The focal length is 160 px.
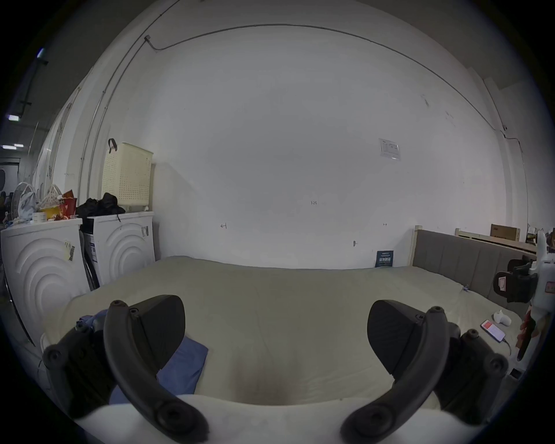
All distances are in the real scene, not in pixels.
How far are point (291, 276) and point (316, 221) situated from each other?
0.420 meters

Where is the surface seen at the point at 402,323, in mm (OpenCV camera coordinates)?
(57, 46, 52)

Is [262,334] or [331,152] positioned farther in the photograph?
[331,152]

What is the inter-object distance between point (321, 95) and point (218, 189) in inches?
43.58

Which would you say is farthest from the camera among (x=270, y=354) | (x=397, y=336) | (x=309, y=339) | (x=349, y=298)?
(x=349, y=298)

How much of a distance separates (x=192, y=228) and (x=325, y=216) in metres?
0.991

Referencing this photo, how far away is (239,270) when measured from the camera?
1011 millimetres

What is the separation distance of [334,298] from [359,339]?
29.0cm

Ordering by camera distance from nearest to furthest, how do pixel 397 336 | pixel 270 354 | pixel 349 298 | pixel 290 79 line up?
pixel 397 336 < pixel 270 354 < pixel 349 298 < pixel 290 79

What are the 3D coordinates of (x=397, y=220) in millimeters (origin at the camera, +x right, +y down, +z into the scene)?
(976, -22, 1115)

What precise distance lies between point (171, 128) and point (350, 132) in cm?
148.3

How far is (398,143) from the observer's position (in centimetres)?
105.9

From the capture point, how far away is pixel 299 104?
1.045m

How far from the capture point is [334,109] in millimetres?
1044

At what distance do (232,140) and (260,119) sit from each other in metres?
0.258

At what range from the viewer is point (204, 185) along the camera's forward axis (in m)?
1.115

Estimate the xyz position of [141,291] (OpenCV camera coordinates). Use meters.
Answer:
(-0.627, 0.317, 0.538)

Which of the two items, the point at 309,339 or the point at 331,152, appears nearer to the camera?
the point at 309,339

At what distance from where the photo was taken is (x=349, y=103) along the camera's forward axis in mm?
1035

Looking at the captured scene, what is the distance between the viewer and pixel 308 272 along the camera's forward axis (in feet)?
3.351

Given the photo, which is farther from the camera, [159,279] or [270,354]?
[159,279]

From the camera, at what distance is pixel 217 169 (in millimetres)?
1103

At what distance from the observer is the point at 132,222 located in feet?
2.737
